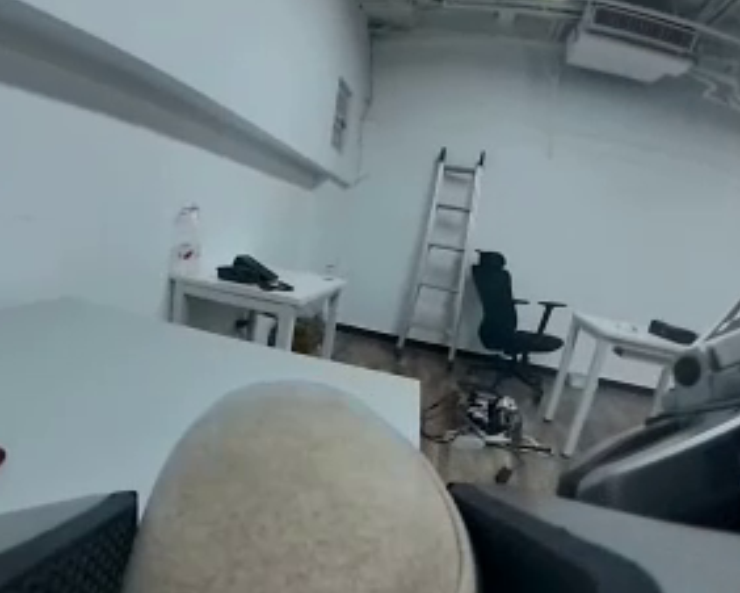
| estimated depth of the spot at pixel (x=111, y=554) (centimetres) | 7 |
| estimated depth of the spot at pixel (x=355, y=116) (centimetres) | 321 |
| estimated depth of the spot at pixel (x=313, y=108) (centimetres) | 229 |
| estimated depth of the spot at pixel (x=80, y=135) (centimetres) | 87 |
